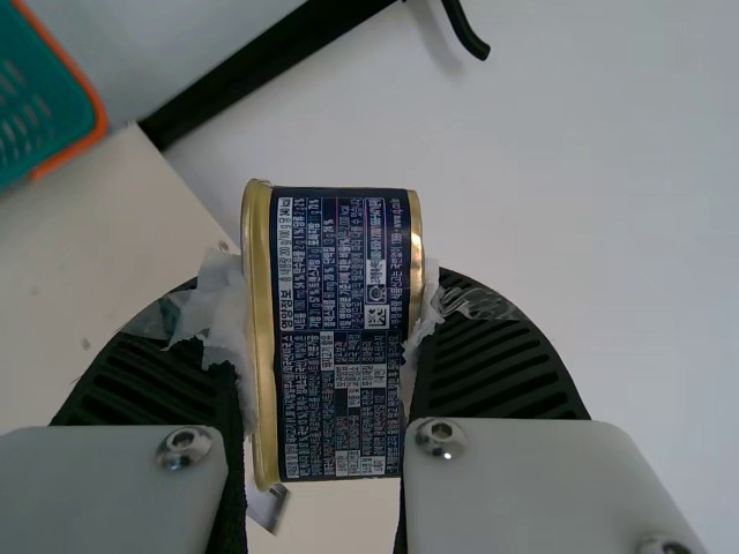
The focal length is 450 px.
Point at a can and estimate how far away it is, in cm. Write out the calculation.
Pixel: (341, 335)
Edge pixels: (330, 188), (345, 478)
Apparent size = sqrt((345 - 330)^2 + (478 - 188)^2) = 290 px
True size ≈ 7.7 cm
Depth = focal length * true size / apparent size = 450 * 7.7 / 290 = 11.9 cm
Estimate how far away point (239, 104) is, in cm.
53.0
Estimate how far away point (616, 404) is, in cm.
67.9
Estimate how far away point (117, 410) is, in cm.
7.9
